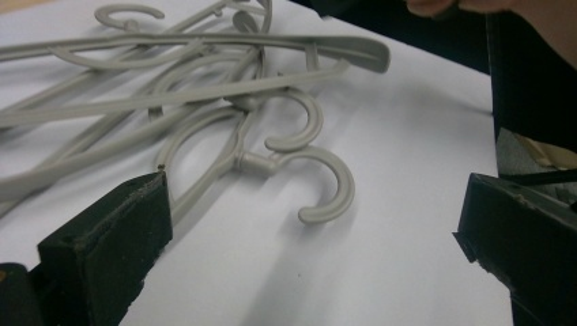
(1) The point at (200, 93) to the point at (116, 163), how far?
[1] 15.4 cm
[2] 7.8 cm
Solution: 2
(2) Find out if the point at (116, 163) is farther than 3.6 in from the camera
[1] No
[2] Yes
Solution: 2
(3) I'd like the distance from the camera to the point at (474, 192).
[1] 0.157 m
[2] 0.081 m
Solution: 2
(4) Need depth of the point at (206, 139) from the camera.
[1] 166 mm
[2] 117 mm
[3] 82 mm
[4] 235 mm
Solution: 4
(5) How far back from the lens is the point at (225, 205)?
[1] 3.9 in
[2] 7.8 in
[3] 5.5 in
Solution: 2
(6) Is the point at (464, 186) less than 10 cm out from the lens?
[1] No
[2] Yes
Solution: 1
